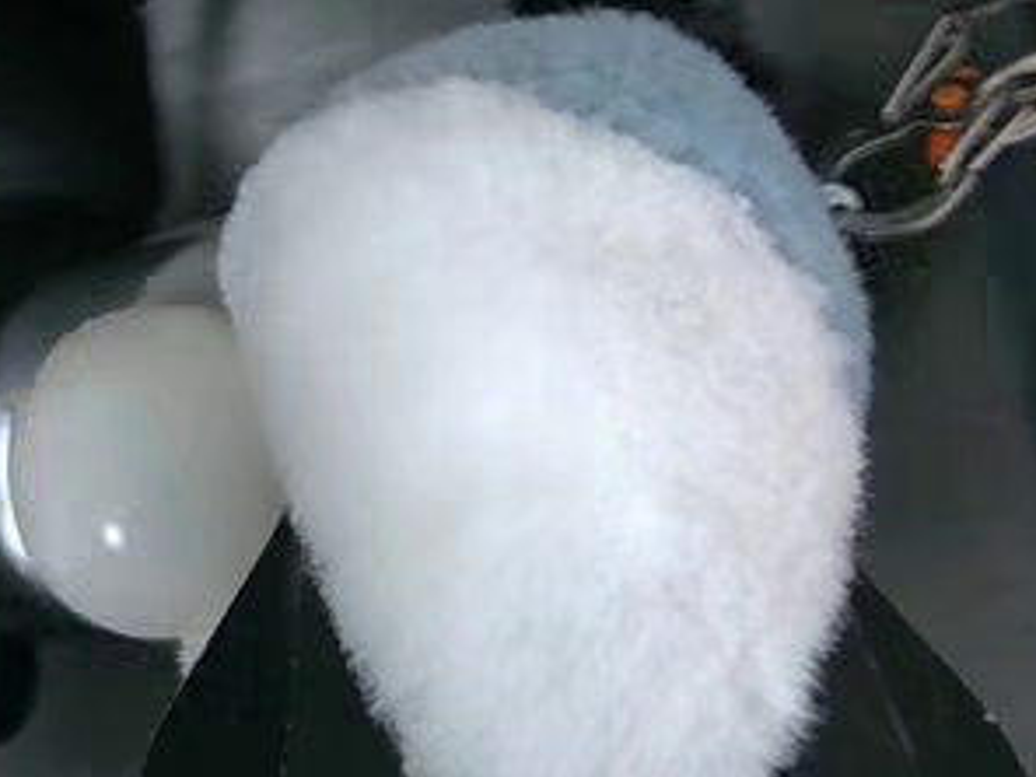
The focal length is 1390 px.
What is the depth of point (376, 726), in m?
0.066
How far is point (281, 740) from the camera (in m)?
0.066
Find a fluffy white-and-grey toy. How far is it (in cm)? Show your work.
Location: (547, 295)
Edges: (352, 658), (851, 532)
Size in the image = sqrt((851 - 352)^2 + (658 - 532)^2) = 515 px
Physical size: about 2.6 cm
Distance = focal length * physical size / size in the image = 1390 * 2.6 / 515 = 7.0 cm
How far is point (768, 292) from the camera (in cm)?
7.1
